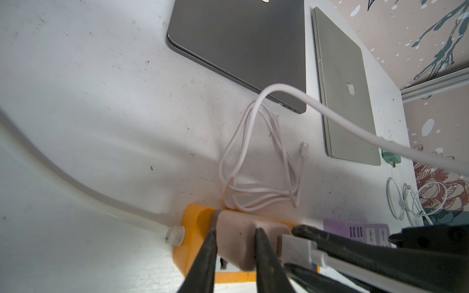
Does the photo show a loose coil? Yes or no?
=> yes
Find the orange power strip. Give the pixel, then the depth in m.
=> (195, 220), 0.13 meters
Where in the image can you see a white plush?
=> I can't find the white plush in this picture.
